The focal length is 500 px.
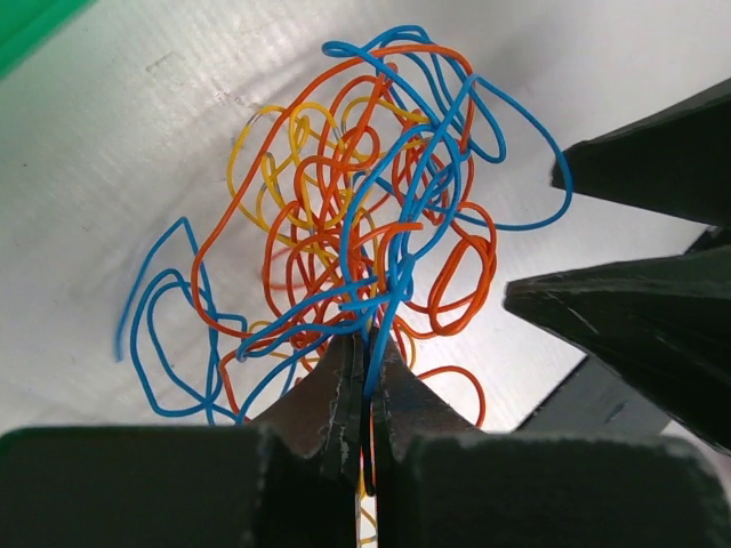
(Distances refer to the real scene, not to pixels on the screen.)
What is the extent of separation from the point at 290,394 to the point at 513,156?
190 millimetres

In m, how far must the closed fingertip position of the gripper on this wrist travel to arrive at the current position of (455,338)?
0.120

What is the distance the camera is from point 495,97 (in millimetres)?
226

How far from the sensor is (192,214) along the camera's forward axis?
18.3 cm

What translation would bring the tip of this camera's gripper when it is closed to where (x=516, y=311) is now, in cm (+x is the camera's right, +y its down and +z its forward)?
(5.1, -0.8, 1.4)

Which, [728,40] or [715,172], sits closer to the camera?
[715,172]

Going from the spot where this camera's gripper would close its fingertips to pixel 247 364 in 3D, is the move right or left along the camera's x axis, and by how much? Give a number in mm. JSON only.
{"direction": "left", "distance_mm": 50}

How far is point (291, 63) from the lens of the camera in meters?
0.183

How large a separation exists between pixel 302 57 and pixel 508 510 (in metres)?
0.185

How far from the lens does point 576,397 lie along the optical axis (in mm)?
327

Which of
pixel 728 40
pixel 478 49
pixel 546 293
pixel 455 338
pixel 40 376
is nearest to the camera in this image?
pixel 546 293

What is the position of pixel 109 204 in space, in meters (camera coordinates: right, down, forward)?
(-0.089, -0.024, 0.170)

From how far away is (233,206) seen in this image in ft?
0.582

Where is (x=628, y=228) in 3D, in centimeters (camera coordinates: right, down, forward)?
(16.0, -2.7, 29.7)

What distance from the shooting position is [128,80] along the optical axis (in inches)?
6.38

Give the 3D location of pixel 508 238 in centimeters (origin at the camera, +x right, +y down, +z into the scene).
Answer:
(7.4, -1.8, 25.5)

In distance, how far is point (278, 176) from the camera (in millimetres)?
192

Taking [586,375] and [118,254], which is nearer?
[118,254]

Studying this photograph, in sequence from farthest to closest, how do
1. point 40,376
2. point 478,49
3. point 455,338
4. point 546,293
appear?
point 455,338, point 478,49, point 40,376, point 546,293

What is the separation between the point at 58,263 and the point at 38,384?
46 millimetres

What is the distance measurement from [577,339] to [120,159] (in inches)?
6.41

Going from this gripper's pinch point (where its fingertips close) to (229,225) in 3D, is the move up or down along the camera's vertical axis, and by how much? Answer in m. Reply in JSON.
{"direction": "up", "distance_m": 0.039}

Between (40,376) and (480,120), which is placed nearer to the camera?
(40,376)

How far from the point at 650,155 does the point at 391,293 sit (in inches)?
5.02

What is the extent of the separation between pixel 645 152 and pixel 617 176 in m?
0.014

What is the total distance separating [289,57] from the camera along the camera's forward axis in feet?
0.597

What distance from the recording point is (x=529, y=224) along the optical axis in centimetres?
25.9
